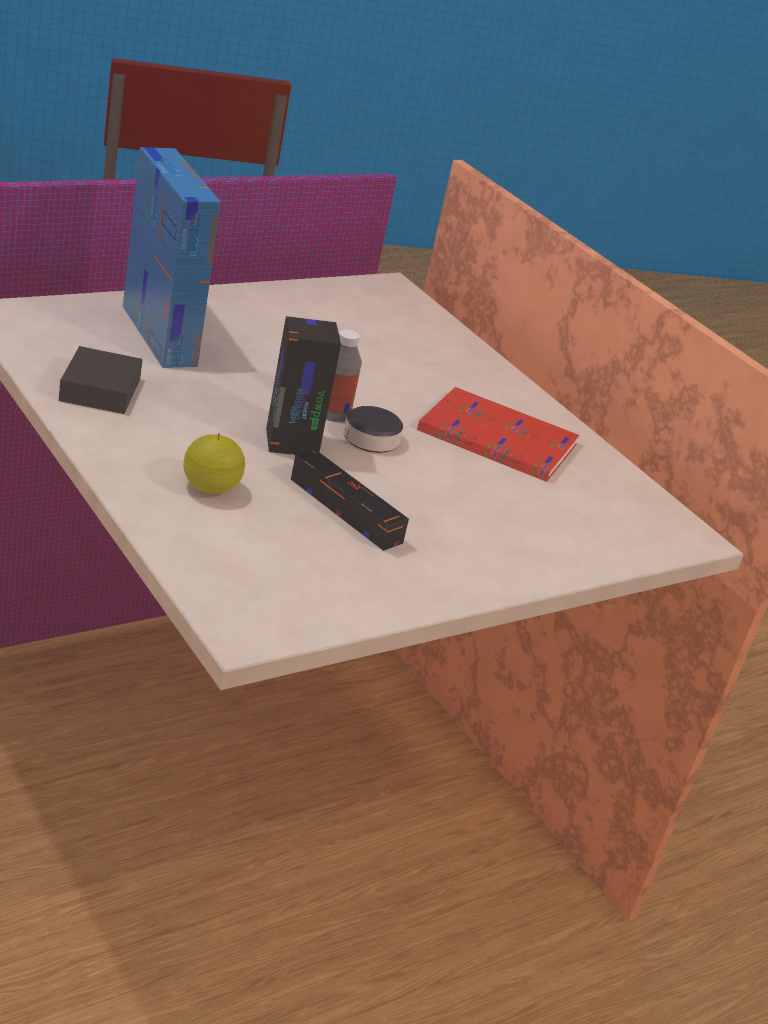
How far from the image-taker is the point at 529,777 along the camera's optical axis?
2713 mm

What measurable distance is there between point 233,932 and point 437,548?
2.678 ft

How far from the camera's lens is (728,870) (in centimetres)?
268.7

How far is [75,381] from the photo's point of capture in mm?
2045

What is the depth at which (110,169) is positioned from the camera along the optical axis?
341.2cm

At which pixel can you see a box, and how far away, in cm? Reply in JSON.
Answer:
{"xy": [170, 256], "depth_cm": 212.9}

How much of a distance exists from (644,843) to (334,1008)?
1.972 feet

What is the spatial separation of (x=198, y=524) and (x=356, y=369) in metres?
0.400

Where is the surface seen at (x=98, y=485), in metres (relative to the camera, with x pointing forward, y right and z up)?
(1.898, -0.376, 0.035)

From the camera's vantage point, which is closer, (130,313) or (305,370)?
(305,370)

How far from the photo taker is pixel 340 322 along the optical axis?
8.091ft

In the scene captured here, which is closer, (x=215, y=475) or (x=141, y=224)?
(x=215, y=475)

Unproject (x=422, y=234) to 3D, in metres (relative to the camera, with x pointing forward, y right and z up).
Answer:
(4.969, 0.133, 0.956)

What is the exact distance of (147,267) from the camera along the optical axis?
87.63 inches

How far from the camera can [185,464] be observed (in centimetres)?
190.7

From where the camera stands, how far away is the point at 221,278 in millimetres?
2603

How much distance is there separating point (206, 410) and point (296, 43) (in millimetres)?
2725
